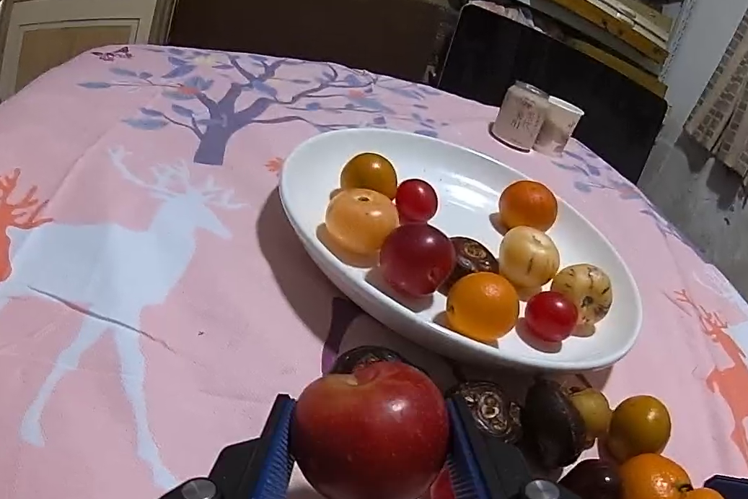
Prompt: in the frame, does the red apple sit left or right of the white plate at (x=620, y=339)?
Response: left

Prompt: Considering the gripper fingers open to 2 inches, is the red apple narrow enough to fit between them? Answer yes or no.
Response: yes

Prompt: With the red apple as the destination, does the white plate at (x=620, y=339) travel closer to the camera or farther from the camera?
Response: closer

